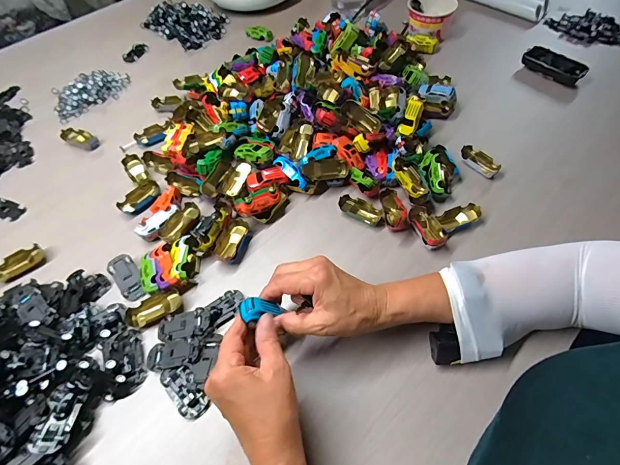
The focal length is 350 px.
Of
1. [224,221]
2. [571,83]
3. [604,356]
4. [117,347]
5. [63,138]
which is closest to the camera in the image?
[604,356]

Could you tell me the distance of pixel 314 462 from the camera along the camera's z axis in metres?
0.346

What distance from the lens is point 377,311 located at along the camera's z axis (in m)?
0.349

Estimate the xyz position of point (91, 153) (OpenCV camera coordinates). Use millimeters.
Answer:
(-370, -136, 631)

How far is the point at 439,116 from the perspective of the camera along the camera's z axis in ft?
1.932

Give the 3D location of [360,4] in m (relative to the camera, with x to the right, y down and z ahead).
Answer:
(0.119, -0.521, 0.799)

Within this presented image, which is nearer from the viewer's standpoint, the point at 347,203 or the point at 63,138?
the point at 347,203

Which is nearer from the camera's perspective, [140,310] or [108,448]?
[108,448]

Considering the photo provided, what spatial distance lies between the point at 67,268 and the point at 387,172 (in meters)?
0.456

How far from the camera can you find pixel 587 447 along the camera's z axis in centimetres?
19.3

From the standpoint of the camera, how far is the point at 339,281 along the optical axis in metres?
0.350

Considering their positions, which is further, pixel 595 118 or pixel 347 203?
pixel 595 118

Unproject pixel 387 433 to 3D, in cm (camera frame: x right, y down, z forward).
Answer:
(7.9, 20.1, 35.0)

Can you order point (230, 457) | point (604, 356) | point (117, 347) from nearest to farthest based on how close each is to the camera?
point (604, 356), point (230, 457), point (117, 347)

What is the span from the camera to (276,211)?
0.521 meters

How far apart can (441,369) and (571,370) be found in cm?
14.7

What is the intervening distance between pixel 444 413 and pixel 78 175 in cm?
63.3

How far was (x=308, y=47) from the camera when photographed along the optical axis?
2.097 feet

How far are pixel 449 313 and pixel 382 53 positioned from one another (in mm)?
525

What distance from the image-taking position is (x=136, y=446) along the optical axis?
37.4 cm

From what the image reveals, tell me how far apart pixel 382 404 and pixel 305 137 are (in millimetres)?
391

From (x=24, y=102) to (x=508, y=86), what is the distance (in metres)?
0.915

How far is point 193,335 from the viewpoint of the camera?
0.415 meters
